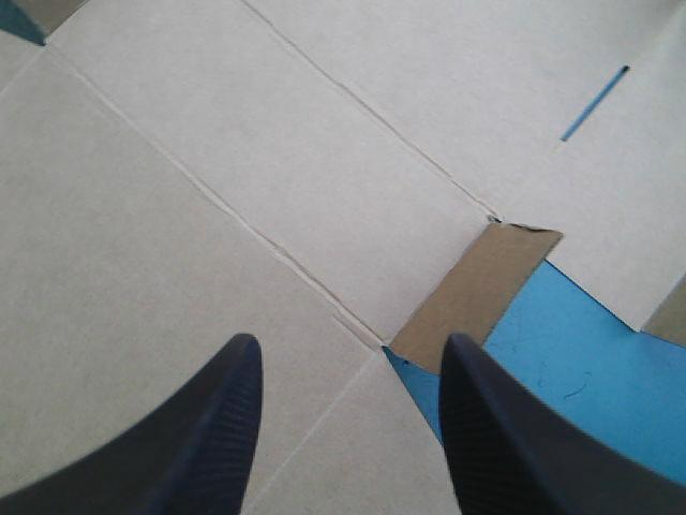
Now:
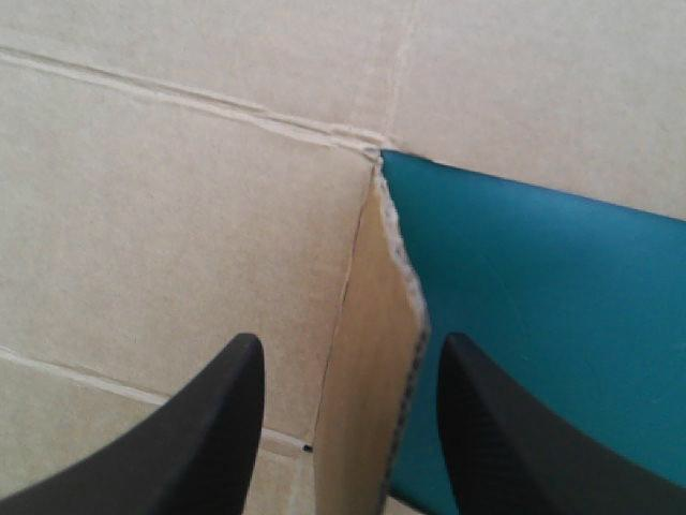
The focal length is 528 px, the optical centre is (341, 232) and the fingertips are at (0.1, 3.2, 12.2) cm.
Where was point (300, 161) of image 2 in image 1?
[457, 205]
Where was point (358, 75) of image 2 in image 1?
[501, 184]
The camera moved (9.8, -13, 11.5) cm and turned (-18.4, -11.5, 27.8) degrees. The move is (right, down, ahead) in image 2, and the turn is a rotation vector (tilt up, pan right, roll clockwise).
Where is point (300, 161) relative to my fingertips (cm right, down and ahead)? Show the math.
Match in image 1: (457, 205)
Lens distortion: small
Corrected for the turn = (457, 205) rotated by (18.4, 11.5, -27.8) degrees = (512, -65)
Parallax in y = -65 - 161 = -226 px
Pixels from centre = -65 - 232 = -297 px
Depth = (focal length × move down - pixels from centre × move ahead) / parallax = (528 × (-13) - (-297) × 11.5) / (-226) = (-6864 - (-3415.5)) / (-226) = -3448.5 / (-226) = 15.3 cm
Right of the camera = (x - centre x) × depth / focal length = (300 - 341) × 15.3 / 528 = -1.2 cm
Down from the camera = (y - centre y) × depth / focal length = (161 - 232) × 15.3 / 528 = -2.1 cm
Offset = (right, down, depth) - fingertips = (-1.2, -2.1, 15.3) - (0.1, 3.2, 12.2) = (-1.3, -5.3, 3.1) cm
Between the fingers? no
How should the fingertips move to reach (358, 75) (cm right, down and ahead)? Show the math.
Match in image 1: (501, 184)
Lens distortion: small
Corrected for the turn = (501, 184) rotated by (18.4, 11.5, -27.8) degrees = (552, -121)
Parallax in y = -121 - 75 = -196 px
Pixels from centre = -121 - 232 = -353 px
Depth = (focal length × move down - pixels from centre × move ahead) / parallax = (528 × (-13) - (-353) × 11.5) / (-196) = (-6864 - (-4059.5)) / (-196) = -2804.5 / (-196) = 14.3 cm
Right of the camera = (x - centre x) × depth / focal length = (358 - 341) × 14.3 / 528 = 0.5 cm
Down from the camera = (y - centre y) × depth / focal length = (75 - 232) × 14.3 / 528 = -4.3 cm
Offset = (right, down, depth) - fingertips = (0.5, -4.3, 14.3) - (0.1, 3.2, 12.2) = (0.4, -7.5, 2.1) cm
Between the fingers? no
